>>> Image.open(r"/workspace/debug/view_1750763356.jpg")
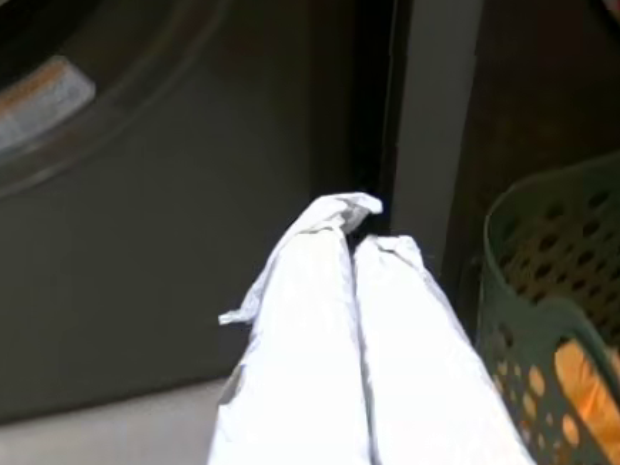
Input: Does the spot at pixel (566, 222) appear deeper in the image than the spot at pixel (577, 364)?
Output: Yes.
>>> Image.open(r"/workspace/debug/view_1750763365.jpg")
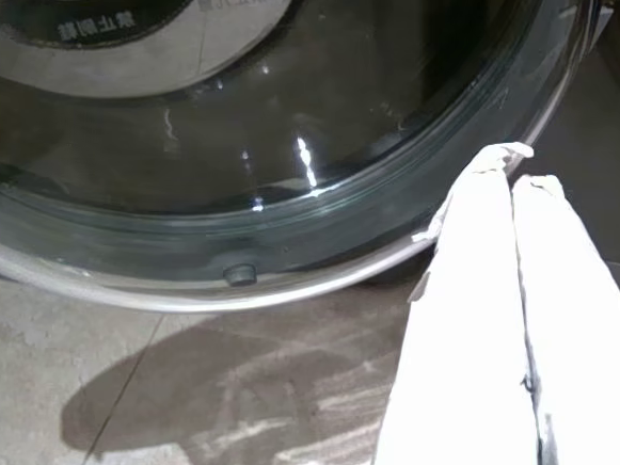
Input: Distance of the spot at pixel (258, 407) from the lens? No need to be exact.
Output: About 32 in.
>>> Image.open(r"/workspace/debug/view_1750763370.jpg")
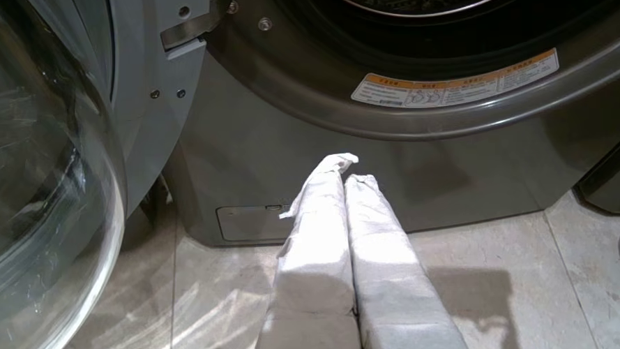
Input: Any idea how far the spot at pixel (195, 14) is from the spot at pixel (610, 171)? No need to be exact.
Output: About 29 in.
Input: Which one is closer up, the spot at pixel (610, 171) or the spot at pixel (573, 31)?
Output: The spot at pixel (573, 31).
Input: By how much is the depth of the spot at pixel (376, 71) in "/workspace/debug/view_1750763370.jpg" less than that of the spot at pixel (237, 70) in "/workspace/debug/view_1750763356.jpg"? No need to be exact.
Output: 6 in.
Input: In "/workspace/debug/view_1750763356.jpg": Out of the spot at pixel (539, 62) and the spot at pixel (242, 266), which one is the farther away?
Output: The spot at pixel (242, 266).
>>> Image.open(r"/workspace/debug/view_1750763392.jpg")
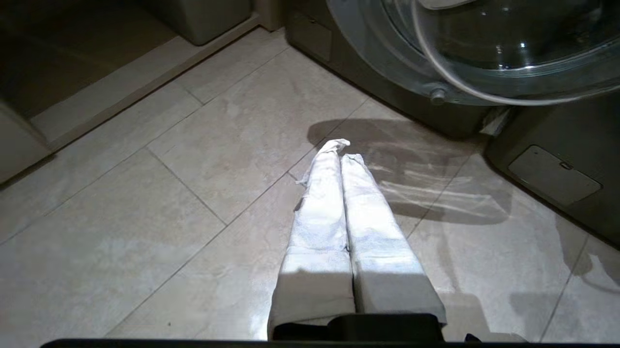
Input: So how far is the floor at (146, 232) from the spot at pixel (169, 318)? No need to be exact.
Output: About 8 in.
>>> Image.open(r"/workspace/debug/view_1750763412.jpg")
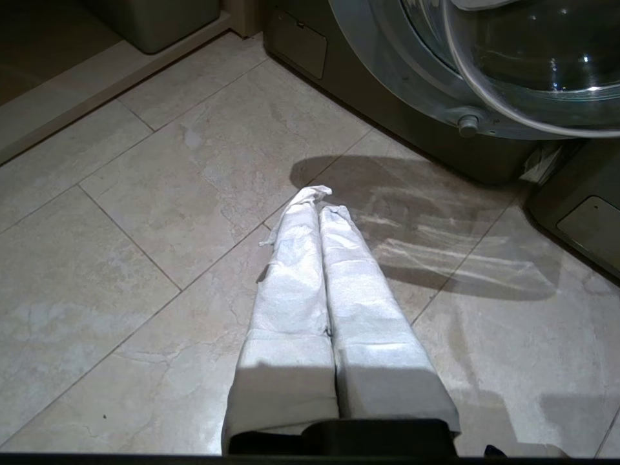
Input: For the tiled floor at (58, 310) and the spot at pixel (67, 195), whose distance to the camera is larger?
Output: The spot at pixel (67, 195).
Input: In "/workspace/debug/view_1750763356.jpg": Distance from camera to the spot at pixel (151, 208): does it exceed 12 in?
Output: Yes.
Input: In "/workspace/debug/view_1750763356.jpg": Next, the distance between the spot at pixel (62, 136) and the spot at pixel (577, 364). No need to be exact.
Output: About 15 in.
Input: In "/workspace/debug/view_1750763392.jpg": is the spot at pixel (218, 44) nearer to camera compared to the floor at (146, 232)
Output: No.
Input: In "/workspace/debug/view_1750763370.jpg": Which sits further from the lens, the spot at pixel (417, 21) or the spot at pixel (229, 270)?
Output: The spot at pixel (229, 270).
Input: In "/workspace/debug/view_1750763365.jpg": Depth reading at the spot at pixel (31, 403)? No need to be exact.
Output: About 34 in.
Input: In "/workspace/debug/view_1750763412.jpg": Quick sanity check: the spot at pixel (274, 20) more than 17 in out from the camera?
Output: Yes.
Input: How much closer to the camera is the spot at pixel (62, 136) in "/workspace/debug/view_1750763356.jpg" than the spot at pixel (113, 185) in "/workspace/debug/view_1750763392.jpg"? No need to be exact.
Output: 4 in.
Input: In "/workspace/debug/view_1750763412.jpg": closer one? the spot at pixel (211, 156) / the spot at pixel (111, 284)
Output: The spot at pixel (111, 284).
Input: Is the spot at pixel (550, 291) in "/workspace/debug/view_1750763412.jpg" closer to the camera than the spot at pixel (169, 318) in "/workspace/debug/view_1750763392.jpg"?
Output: No.
